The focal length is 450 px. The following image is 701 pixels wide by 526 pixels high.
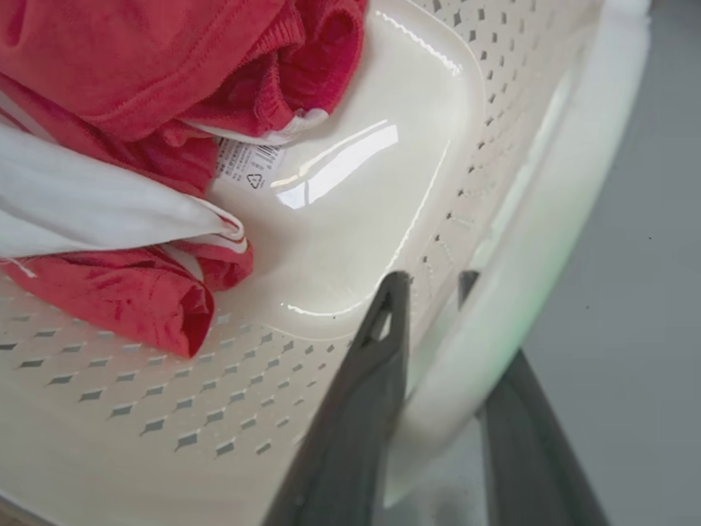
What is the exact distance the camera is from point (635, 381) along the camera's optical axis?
37.3 cm

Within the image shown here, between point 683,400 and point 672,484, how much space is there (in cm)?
8.2

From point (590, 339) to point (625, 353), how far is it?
35 mm

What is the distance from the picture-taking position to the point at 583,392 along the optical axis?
38.2 cm

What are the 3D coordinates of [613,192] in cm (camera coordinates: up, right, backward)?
(6.4, 23.6, -36.9)

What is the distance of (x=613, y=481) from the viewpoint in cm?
38.0

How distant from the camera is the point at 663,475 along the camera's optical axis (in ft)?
1.22

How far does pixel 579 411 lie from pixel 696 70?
33.0 centimetres

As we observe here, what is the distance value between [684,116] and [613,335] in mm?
209

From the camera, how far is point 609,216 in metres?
0.37

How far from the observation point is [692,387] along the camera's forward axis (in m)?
0.36

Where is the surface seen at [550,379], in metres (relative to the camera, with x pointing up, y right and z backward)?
(-0.107, 0.182, -0.385)

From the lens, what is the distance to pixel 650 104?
360 millimetres

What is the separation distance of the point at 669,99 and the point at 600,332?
221 millimetres

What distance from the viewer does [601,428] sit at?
1.249 feet

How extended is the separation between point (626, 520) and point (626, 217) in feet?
0.94

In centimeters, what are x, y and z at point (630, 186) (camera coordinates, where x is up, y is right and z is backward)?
(7.0, 25.1, -36.6)

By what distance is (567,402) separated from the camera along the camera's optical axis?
38.4 cm
